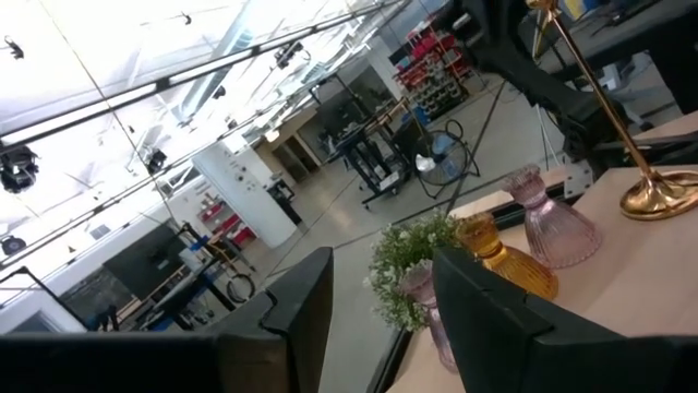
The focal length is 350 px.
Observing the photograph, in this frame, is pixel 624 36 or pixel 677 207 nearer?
pixel 677 207

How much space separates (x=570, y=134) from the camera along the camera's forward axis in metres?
0.581

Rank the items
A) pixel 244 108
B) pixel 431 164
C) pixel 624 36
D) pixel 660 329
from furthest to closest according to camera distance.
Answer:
pixel 244 108
pixel 431 164
pixel 624 36
pixel 660 329

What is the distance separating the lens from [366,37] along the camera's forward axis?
4.846 meters

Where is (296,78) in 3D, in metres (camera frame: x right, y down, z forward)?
(-0.783, -1.704, 4.931)

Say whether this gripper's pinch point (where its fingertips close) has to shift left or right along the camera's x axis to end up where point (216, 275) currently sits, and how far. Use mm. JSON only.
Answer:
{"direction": "left", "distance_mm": 1248}

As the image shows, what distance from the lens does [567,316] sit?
64mm

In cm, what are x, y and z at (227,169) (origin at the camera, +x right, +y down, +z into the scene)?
(-171.8, -41.7, 485.8)

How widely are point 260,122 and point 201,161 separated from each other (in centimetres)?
95.4

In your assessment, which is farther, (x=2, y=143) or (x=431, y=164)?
(x=431, y=164)

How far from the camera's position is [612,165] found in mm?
585

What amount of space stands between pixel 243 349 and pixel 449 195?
132.10 inches

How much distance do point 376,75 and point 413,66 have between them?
0.541 meters

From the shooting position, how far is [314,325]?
0.255 ft

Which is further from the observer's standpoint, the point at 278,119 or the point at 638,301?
the point at 278,119

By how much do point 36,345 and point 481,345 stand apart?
73mm

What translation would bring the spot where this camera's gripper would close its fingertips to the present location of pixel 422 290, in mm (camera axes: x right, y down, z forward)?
(52, 60, 199)

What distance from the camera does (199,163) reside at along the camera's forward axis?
4762 millimetres

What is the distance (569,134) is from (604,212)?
0.269 meters

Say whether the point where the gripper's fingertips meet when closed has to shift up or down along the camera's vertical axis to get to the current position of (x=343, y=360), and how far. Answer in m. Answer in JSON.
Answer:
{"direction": "down", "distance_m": 1.048}

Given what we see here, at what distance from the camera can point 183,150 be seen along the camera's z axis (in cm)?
467.1

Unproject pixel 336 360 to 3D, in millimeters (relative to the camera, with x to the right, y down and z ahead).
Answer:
(-106, 1089, 2386)

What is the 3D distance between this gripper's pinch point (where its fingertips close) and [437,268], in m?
0.017

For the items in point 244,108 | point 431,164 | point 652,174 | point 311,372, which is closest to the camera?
point 311,372

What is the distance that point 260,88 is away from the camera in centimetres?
488.4

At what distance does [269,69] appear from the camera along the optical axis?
4852mm

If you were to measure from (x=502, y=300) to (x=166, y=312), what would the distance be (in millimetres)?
3213
